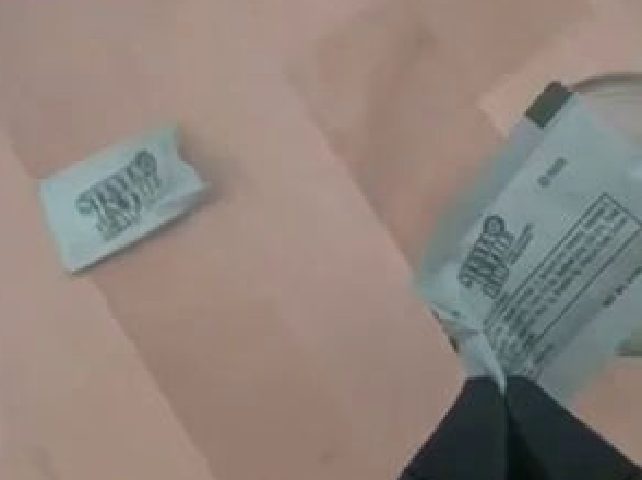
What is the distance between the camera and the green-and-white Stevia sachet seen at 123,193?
Close to 24.0 cm.
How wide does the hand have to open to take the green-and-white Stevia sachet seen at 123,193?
I'd put it at 3.4 cm.
